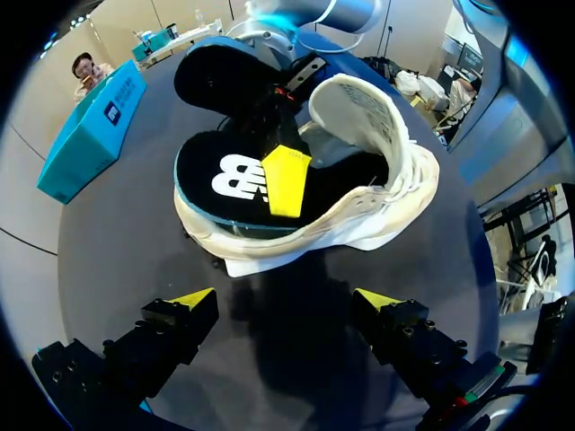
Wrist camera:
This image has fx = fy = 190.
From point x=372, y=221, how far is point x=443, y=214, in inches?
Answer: 6.5 inches
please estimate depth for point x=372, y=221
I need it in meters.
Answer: 0.154 meters
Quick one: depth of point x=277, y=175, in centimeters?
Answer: 10.7 centimeters
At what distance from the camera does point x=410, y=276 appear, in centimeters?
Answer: 18.7 centimeters
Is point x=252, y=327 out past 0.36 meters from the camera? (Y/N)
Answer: N
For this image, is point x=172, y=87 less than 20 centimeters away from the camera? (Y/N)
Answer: N
